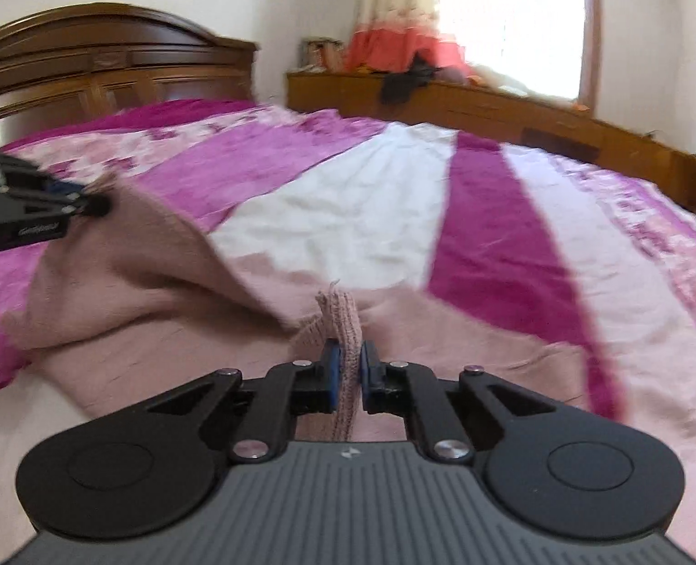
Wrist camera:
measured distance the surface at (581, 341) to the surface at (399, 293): 19 cm
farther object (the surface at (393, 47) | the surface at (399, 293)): the surface at (393, 47)
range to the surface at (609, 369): 23 cm
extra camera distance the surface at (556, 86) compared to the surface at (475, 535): 197 cm
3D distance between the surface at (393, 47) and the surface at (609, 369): 242 cm
